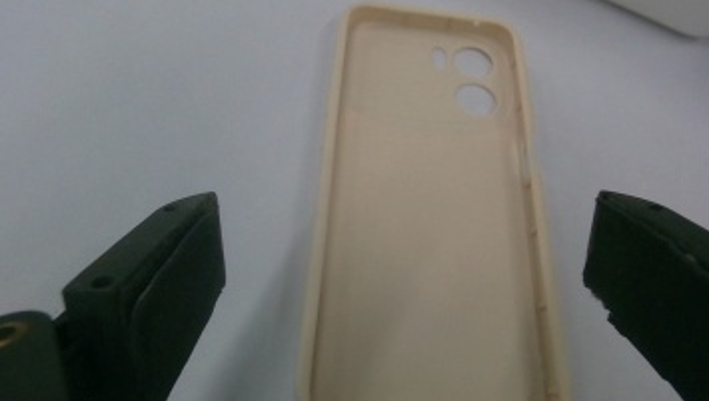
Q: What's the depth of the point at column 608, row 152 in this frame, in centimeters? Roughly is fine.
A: 18 cm
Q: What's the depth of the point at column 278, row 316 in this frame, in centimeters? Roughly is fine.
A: 14 cm
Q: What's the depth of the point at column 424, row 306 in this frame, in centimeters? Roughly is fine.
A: 15 cm
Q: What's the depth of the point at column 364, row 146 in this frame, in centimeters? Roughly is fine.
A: 17 cm
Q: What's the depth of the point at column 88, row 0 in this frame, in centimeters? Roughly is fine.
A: 18 cm
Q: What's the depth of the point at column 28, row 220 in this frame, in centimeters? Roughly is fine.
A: 14 cm
